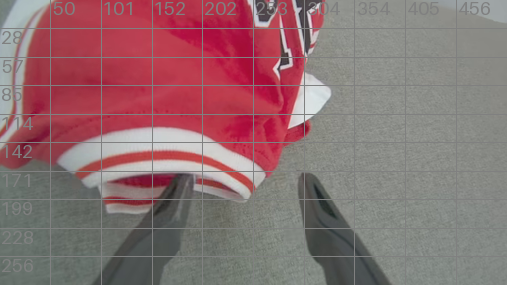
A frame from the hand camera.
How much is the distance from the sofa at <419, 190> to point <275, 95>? 13.1 cm
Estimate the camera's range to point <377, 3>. 27.1 cm
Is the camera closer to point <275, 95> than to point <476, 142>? yes
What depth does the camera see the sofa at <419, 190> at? 18.4 cm
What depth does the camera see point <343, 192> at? 16.9 cm
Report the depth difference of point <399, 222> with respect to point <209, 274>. 3.4 cm
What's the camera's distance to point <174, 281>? 13.2 cm
